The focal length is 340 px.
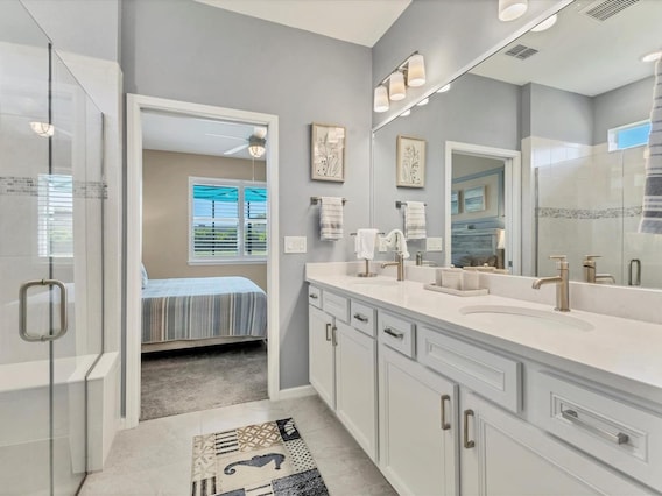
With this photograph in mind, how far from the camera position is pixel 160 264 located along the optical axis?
5.36 m

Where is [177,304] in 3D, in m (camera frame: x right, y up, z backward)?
(-1.50, -0.55, -3.34)

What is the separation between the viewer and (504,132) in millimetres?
1593

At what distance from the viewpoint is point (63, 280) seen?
1675 mm

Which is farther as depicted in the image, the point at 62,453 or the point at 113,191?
the point at 113,191

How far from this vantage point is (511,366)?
87 cm

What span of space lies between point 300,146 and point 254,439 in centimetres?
197

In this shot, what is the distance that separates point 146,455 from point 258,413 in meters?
0.67

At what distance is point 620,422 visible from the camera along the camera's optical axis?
65 cm

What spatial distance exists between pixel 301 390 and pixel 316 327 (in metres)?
0.57

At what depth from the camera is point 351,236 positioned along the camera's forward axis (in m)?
2.69

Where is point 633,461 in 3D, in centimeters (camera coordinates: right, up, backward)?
(57, -40, -63)

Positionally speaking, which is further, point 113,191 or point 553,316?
point 113,191

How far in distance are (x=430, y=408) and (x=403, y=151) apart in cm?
176

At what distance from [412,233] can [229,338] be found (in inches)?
89.3

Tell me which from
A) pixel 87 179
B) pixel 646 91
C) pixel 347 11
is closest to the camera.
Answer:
pixel 646 91

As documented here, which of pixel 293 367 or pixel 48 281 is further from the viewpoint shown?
pixel 293 367

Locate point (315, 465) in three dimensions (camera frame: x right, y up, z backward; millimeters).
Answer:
(-78, -1103, -1719)

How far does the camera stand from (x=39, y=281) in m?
1.48

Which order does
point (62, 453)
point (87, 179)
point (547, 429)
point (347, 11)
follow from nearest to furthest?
point (547, 429) < point (62, 453) < point (87, 179) < point (347, 11)

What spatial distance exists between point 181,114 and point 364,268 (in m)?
1.70

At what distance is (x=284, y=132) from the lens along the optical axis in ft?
8.21

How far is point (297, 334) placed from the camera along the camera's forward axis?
2545 millimetres
